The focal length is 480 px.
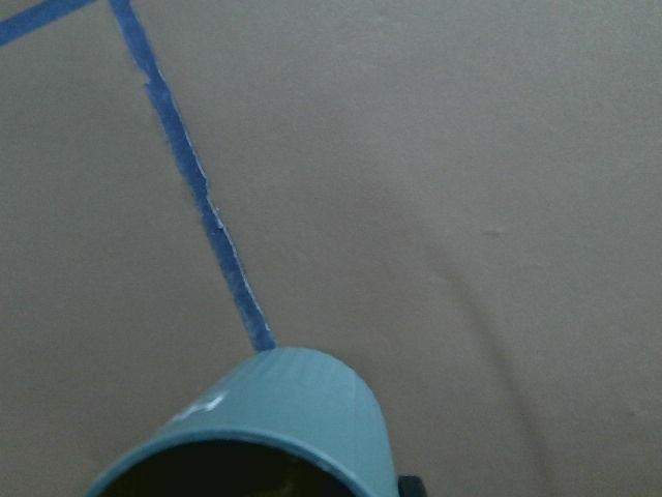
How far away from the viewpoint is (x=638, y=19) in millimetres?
198

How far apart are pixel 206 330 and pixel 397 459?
98 millimetres

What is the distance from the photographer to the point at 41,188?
20.9cm

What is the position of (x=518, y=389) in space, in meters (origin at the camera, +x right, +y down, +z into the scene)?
(0.078, 0.060, 0.200)

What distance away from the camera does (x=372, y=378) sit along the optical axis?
8.01 inches

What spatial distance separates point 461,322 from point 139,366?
0.458ft

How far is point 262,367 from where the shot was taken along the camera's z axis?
0.19 metres

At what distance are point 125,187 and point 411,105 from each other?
0.13 metres

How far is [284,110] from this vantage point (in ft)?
0.67

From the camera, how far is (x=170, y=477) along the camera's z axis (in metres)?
0.18

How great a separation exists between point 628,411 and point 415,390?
0.09m

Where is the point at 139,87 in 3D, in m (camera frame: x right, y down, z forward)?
(-0.084, -0.069, 0.207)

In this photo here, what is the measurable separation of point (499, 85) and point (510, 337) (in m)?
0.11

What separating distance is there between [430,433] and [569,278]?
0.287 ft

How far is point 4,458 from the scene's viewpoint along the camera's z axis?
209 millimetres

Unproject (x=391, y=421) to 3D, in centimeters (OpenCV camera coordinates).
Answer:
(2.5, 7.4, 20.3)

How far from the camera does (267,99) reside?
20.5 centimetres

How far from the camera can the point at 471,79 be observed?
20.1 centimetres
